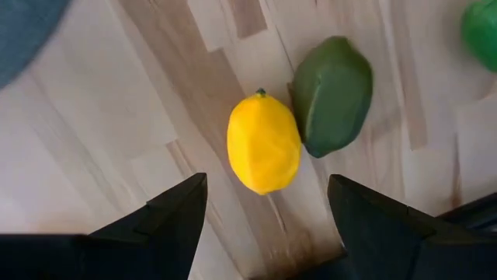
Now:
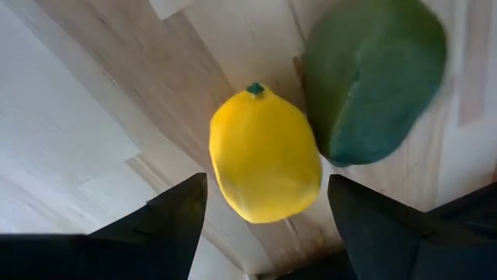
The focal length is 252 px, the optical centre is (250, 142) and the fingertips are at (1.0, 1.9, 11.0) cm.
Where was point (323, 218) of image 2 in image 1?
[310, 222]
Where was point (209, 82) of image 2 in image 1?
[232, 94]
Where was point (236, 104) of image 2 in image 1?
[249, 101]
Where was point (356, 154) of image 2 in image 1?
[325, 140]
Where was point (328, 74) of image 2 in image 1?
[304, 89]
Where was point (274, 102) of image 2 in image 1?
[272, 100]
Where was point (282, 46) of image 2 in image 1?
[280, 75]
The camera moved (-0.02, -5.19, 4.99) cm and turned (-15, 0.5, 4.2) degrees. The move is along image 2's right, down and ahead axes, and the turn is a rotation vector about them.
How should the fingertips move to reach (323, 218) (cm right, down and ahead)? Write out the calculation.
Match in image 1: (310, 222)
Lens distortion: small
With the camera's turn undone = (310, 222) rotated by (15, -0.5, -4.2) degrees = (308, 149)
Disparity in y = 149 − 218 = -69 px
Pixels from centre = 149 − 142 = 7 px
Depth = (focal length × move down − pixels from centre × move ahead) / disparity = (252 × (-5.19) − 7 × 4.99) / (-69) = (-1307.88 − 34.93) / (-69) = -1342.81 / (-69) = 19.5 cm
Right of the camera = (x − centre x) × depth / focal length = (323 − 250) × 19.5 / 252 = 5.6 cm
Down from the camera = (y − centre y) × depth / focal length = (218 − 142) × 19.5 / 252 = 5.9 cm
Offset = (right, down, depth) − fingertips = (5.6, 5.9, 19.5) − (1.0, 1.9, 11.0) = (4.6, 4.0, 8.5) cm
Between the fingers? no
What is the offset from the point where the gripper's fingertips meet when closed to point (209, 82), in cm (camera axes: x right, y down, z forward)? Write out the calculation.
Match in image 1: (232, 94)
Lens distortion: small
With the camera's turn undone = (232, 94) rotated by (15, -0.5, -4.2) degrees = (222, 22)
Disparity in y = 22 − 82 = -60 px
Pixels from centre = 22 − 142 = -120 px
Depth = (focal length × move down − pixels from centre × move ahead) / disparity = (252 × (-5.19) − (-120) × 4.99) / (-60) = (-1307.88 − (-598.8)) / (-60) = -709.08 / (-60) = 11.8 cm
Right of the camera = (x − centre x) × depth / focal length = (209 − 250) × 11.8 / 252 = -1.9 cm
Down from the camera = (y − centre y) × depth / focal length = (82 − 142) × 11.8 / 252 = -2.8 cm
Offset = (right, down, depth) − fingertips = (-1.9, -2.8, 11.8) − (1.0, 1.9, 11.0) = (-2.9, -4.7, 0.8) cm
Between the fingers? no
